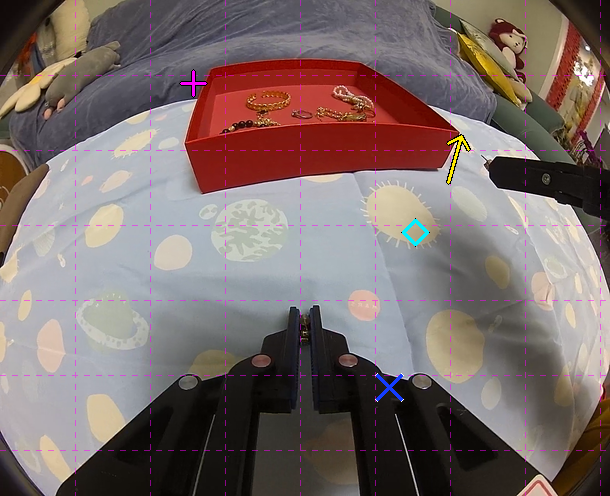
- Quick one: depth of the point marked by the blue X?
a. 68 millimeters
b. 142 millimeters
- a. 68 millimeters
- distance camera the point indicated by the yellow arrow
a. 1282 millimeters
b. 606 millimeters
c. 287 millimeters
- c. 287 millimeters
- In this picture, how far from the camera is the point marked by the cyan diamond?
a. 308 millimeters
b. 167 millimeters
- b. 167 millimeters
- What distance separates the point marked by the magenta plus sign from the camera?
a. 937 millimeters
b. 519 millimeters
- b. 519 millimeters
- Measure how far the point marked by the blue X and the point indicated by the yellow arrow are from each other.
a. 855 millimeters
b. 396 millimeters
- b. 396 millimeters
